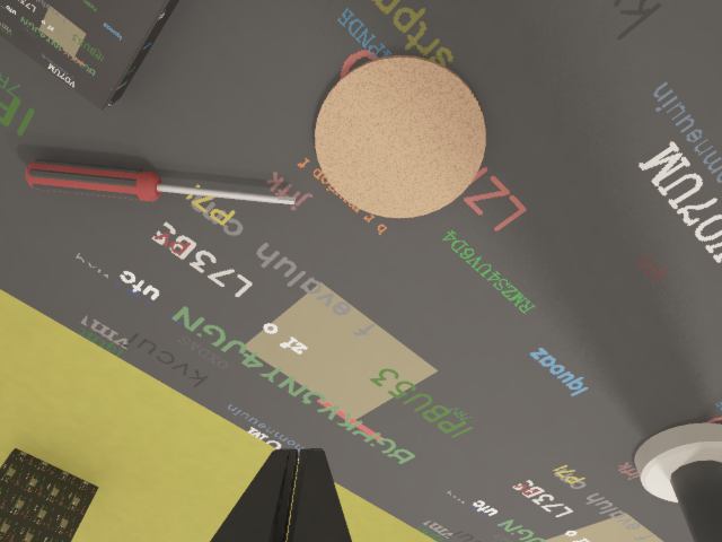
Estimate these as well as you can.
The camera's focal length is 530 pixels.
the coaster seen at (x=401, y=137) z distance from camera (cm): 29
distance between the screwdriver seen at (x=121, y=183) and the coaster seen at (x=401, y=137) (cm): 17
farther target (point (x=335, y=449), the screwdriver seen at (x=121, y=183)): point (x=335, y=449)
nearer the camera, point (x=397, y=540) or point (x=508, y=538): point (x=508, y=538)
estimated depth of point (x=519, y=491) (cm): 51
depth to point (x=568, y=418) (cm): 44
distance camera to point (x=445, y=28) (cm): 26
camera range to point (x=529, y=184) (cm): 31
